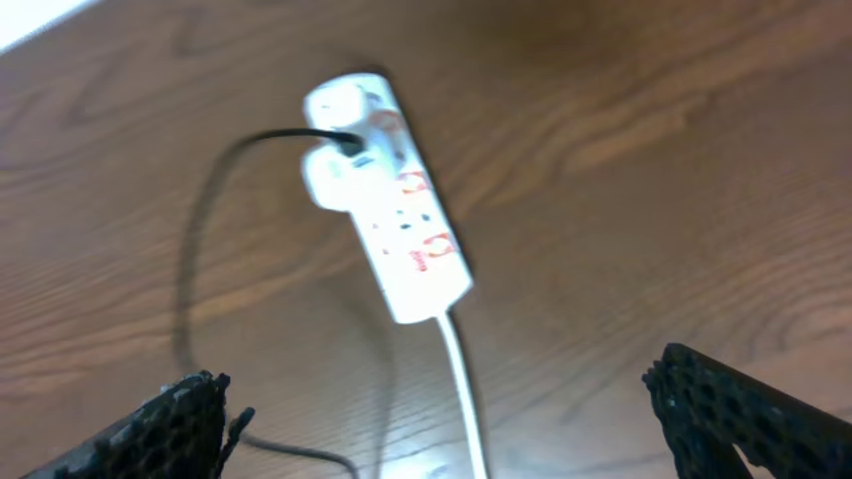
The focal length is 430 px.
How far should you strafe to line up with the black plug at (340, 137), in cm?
left by 6.1 centimetres
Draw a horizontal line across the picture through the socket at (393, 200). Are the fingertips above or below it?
below
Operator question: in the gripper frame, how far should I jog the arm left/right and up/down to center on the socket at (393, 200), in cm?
left by 2.4 centimetres; down by 4.5 centimetres
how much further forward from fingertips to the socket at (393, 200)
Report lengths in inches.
9.9 inches
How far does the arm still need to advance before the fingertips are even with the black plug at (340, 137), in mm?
243 millimetres
